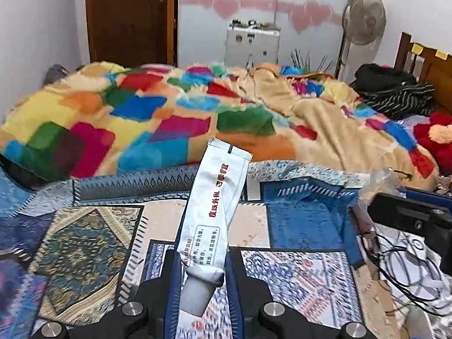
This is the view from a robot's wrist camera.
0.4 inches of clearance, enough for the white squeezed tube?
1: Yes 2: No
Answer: 2
